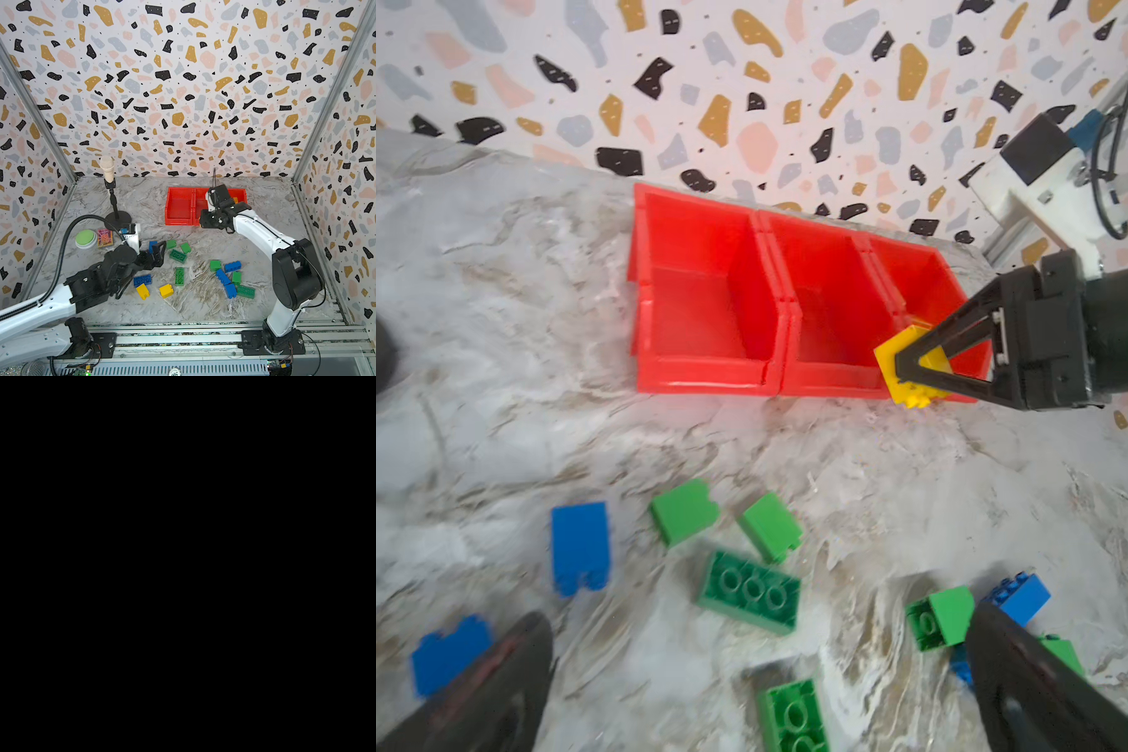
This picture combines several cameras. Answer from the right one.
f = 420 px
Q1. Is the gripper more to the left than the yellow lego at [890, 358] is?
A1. Yes.

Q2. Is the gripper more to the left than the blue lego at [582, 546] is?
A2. No.

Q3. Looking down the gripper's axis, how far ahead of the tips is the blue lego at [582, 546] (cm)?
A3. Approx. 12.2 cm.

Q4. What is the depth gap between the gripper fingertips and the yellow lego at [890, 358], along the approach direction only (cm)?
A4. Approx. 20.2 cm.

